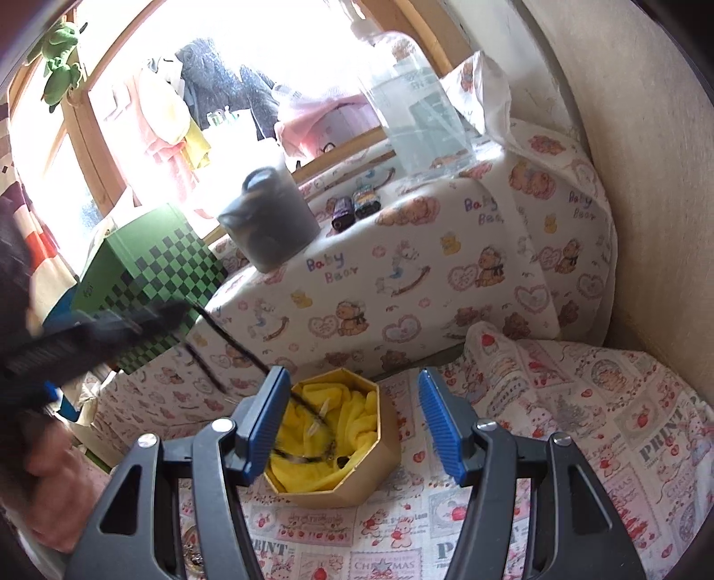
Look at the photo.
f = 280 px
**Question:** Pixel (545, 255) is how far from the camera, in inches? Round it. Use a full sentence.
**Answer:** Pixel (545, 255) is at a depth of 8 in.

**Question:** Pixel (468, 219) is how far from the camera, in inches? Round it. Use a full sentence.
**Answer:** Pixel (468, 219) is at a depth of 7 in.

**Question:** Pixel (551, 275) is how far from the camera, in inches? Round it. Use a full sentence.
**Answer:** Pixel (551, 275) is at a depth of 8 in.

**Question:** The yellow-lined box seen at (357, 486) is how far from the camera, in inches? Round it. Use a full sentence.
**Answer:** The yellow-lined box seen at (357, 486) is at a depth of 6 in.

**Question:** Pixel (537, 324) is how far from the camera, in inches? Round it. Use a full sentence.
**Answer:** Pixel (537, 324) is at a depth of 8 in.

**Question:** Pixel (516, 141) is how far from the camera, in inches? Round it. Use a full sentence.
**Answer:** Pixel (516, 141) is at a depth of 6 in.

